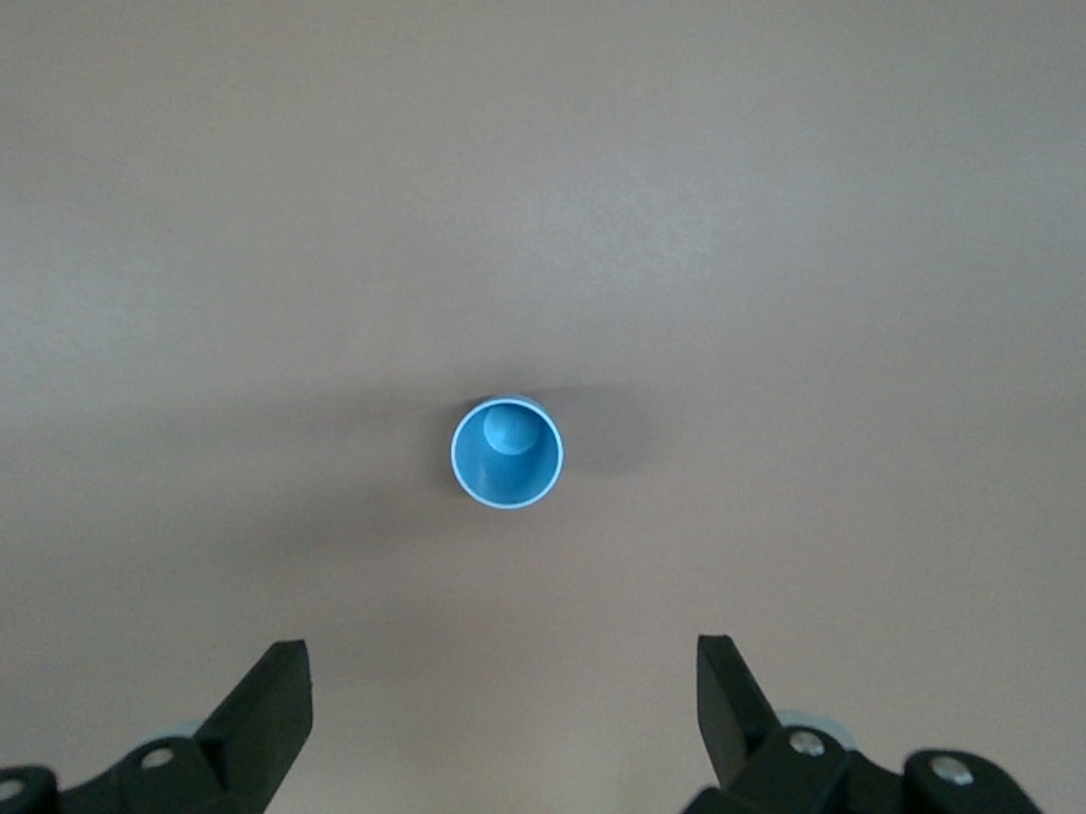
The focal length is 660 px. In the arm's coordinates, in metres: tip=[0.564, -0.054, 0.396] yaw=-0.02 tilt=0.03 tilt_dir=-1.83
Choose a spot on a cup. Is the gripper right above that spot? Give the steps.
Cup: pixel (506, 441)
Where the gripper would land: (533, 413)
Error right in the picture ≈ -0.024 m
Error up in the picture ≈ -0.024 m
Picture right, in the arm's axes = (cos(yaw), sin(yaw)) = (cos(-0.02), sin(-0.02)) = (1.000, -0.020)
Picture up, in the arm's axes = (-sin(yaw), cos(yaw)) = (0.020, 1.000)
Move = error right × picture right + error up × picture up = -0.024 × (1.000, -0.020) + (-0.024) × (0.020, 1.000) = (-0.024, -0.024) m
Goal = tip + move = (0.564, -0.054) + (-0.024, -0.024) = (0.540, -0.078) m
Distance to move = √((-0.024)² + (-0.024)²) = 0.034 m
Lined up (within 0.02 m)? 0.034 ≥ 0.02, so no
